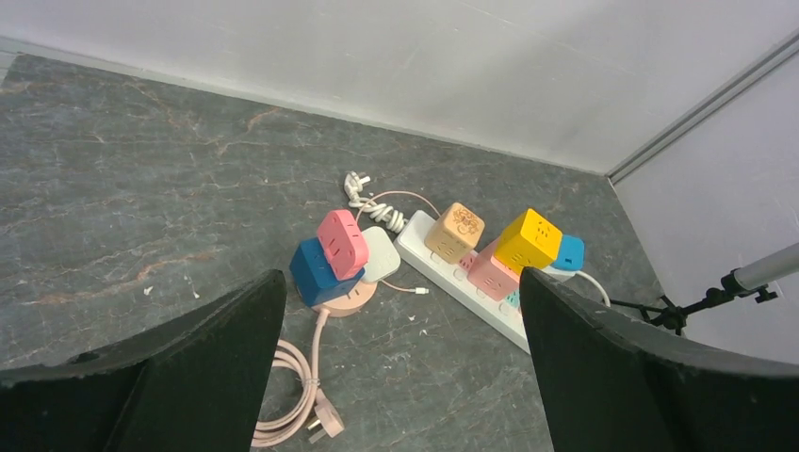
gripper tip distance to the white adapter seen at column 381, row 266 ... 36.4 cm
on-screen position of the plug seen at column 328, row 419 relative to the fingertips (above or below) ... below
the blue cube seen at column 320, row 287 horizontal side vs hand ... left
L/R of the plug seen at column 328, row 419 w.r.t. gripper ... left
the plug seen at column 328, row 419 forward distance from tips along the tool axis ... 3.2 cm
